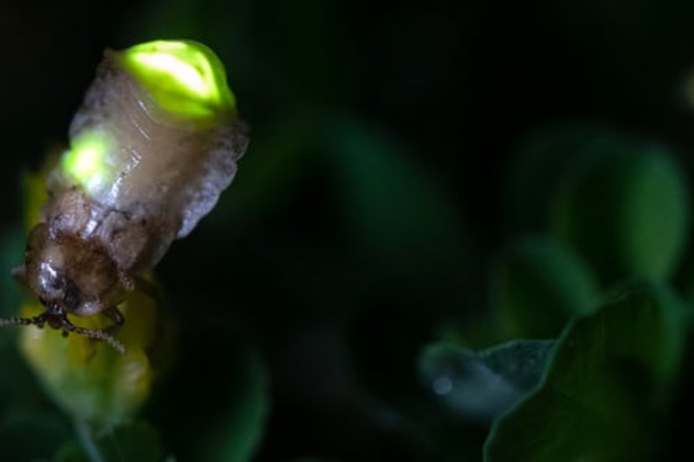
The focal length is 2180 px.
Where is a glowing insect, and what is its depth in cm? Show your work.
Position in the image: (129, 181)
Edge pixels: (51, 325), (205, 47)
Size in the image = √((205 - 51)² + (325 - 47)²) = 318 px
Real size ≈ 1.3 cm
Distance = focal length × real size / size in the image = 2180 × 1.3 / 318 = 8.9 cm
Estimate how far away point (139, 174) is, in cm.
8.9
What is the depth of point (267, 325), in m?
0.121
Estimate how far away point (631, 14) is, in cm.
13.0
